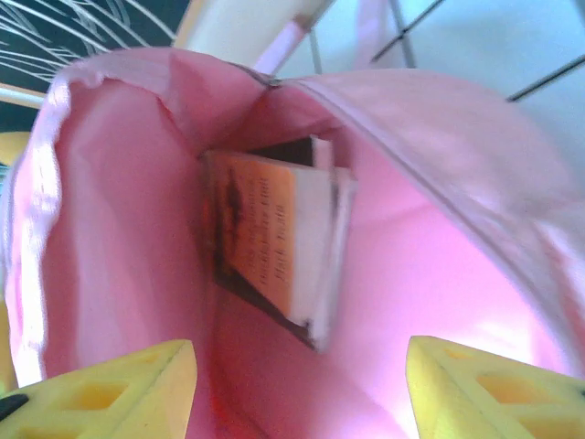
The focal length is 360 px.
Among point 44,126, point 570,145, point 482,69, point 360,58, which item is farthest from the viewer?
point 360,58

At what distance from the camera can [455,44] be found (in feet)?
0.805

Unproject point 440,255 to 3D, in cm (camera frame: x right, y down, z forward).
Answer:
(9.4, 2.0, 22.9)

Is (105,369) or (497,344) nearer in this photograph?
(105,369)

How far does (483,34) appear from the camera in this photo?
229 mm

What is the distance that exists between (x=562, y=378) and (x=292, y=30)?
43.3cm

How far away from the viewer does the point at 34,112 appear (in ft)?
1.750

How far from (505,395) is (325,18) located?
38.8cm

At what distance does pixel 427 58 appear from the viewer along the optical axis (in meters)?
0.263

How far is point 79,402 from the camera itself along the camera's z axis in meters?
0.069

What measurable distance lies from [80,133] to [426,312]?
8.43 inches

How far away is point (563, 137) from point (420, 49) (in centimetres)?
12.6

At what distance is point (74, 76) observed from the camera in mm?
128

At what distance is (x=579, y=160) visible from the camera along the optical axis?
18.2 cm

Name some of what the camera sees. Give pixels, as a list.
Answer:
- books (270,243)

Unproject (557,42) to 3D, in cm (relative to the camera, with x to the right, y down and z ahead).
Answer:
(14.4, -9.8, 19.5)

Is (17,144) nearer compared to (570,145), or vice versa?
(570,145)

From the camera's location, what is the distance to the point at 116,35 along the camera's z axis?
0.421 metres
